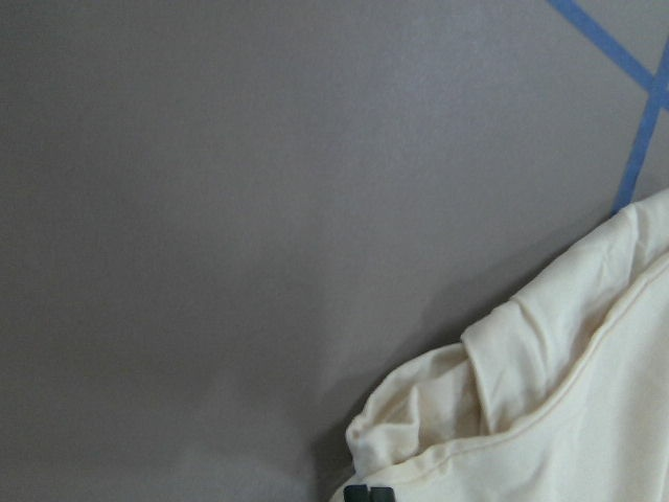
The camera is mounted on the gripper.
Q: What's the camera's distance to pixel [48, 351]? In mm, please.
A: Roughly 144 millimetres from the viewpoint.
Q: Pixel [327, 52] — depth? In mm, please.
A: Roughly 180 millimetres.
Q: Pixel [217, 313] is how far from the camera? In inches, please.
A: Depth: 6.5 inches.
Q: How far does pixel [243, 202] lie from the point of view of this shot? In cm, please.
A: Depth: 16.7 centimetres.
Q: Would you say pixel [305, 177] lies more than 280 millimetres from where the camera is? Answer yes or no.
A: no
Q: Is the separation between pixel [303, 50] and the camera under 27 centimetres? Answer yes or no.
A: yes
